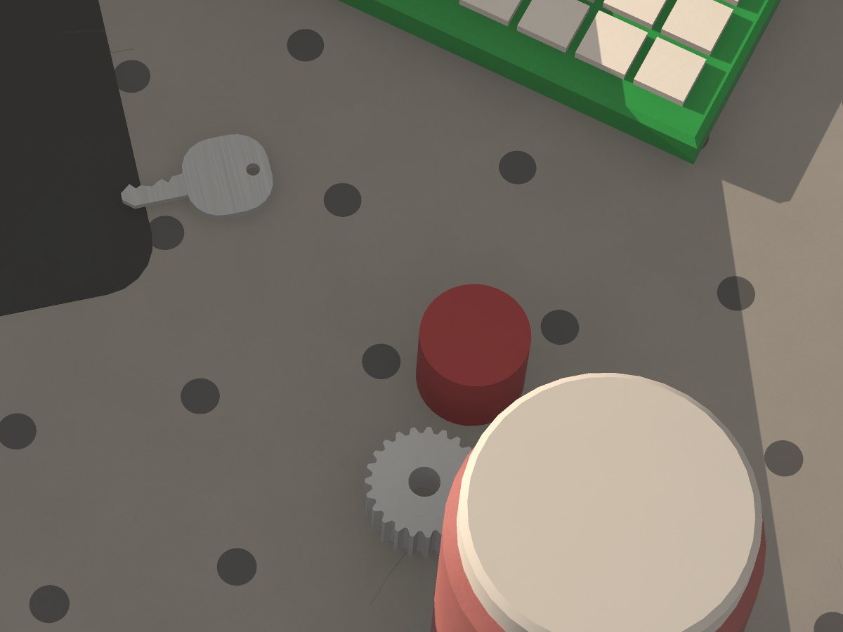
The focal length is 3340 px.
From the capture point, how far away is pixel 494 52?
0.98 metres

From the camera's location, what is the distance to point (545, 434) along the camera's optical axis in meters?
0.81

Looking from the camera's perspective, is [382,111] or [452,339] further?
[382,111]

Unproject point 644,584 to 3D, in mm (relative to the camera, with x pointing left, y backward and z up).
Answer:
(-53, -796, -64)

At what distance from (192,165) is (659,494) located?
226 mm

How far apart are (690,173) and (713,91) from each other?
0.082ft

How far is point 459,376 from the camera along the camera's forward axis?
92.0 cm

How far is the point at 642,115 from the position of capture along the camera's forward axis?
973 millimetres

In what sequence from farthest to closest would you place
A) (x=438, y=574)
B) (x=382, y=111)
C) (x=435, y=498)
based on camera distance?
(x=382, y=111), (x=435, y=498), (x=438, y=574)

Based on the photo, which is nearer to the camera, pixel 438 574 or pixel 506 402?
pixel 438 574

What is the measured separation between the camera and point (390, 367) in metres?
0.95

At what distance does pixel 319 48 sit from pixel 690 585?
10.33 inches

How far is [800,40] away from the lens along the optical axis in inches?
39.42

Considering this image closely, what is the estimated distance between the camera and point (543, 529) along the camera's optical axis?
80.1cm

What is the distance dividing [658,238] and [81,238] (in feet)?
0.55

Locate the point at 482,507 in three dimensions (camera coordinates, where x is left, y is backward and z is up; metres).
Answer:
(-0.015, -0.803, -0.046)

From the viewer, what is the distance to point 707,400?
95.1 centimetres

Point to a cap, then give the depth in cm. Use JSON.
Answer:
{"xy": [472, 354], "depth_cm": 92.3}
